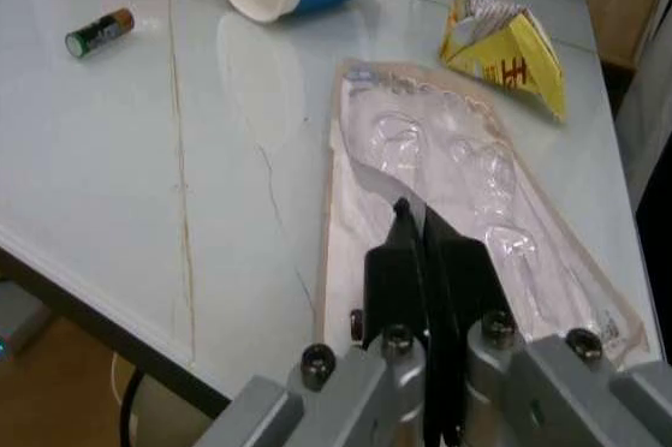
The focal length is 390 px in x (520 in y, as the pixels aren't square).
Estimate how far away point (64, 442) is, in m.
0.821
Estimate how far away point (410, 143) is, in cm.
19.8
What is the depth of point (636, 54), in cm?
182.4
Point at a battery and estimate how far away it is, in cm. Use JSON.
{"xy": [101, 33], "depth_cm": 21.6}
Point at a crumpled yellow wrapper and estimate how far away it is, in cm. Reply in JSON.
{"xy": [505, 51], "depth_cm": 26.6}
